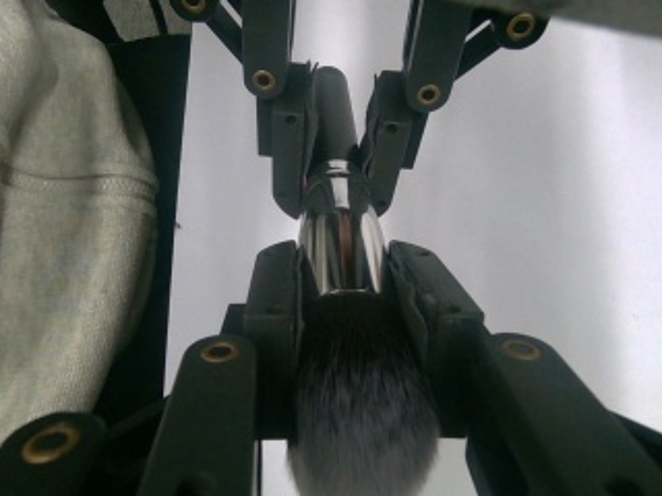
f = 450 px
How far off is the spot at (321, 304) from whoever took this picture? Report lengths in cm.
8.5 cm

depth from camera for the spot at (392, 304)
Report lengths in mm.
87 mm

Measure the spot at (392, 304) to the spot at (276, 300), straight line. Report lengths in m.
0.023 m

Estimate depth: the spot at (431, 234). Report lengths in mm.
210 mm

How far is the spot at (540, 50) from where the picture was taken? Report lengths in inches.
8.5 in

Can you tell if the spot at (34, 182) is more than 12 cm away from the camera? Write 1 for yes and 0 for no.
1

